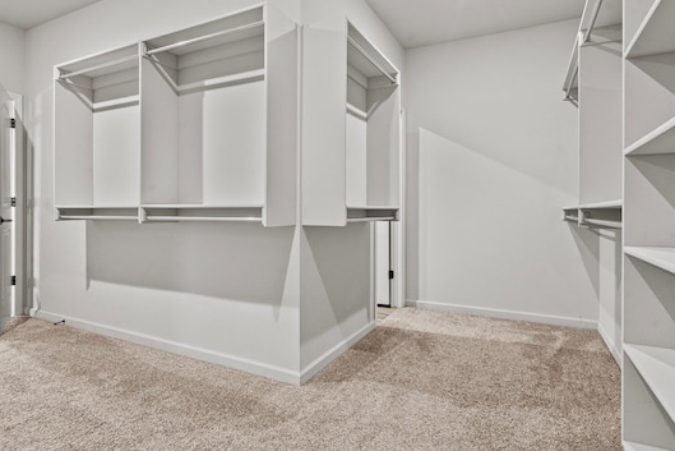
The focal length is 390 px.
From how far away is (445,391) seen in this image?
221 centimetres

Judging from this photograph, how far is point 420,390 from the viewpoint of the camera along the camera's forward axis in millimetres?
2225

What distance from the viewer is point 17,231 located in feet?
12.1

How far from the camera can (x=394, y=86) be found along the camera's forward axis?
2.76 meters

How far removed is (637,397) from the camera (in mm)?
1563

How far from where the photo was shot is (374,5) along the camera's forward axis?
10.6ft

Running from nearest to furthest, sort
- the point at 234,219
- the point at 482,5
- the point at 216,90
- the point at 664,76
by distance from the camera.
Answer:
1. the point at 664,76
2. the point at 234,219
3. the point at 216,90
4. the point at 482,5

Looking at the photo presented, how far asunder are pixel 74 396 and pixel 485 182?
3.51 m

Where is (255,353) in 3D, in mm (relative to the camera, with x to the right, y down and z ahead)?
(-516, 805, 2472)

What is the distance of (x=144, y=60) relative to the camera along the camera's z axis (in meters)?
2.46

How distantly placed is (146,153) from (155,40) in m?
0.71

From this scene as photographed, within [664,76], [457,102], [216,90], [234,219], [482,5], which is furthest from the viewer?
[457,102]

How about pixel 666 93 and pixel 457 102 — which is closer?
pixel 666 93

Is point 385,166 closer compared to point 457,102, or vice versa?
point 385,166

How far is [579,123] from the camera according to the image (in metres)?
2.44

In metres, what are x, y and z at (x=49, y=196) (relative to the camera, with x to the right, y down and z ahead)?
(-2.69, -0.28, 3.62)

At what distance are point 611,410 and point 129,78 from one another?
3773 millimetres

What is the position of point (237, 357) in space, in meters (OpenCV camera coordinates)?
(-0.64, 0.85, 2.54)

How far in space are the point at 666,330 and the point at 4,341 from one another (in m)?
4.18

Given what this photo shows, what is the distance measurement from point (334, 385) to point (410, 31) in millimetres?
3166

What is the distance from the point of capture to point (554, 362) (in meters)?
2.62

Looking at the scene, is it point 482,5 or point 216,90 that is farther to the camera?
point 482,5

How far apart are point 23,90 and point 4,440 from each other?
3.41m
